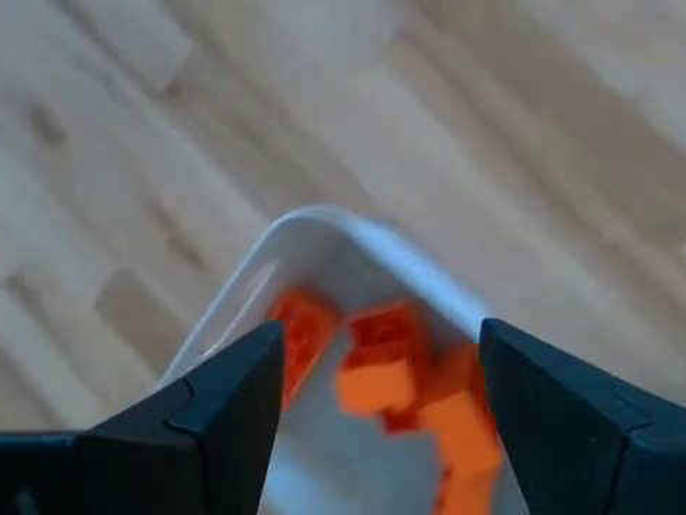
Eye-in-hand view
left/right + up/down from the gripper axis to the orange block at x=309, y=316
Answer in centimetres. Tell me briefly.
Go 2.9 centimetres left and 5.6 centimetres down.
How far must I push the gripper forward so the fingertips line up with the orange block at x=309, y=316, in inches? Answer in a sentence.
Moving straight along its axis, the tool tip reaches the level of the orange block at x=309, y=316 after 4.6 inches.
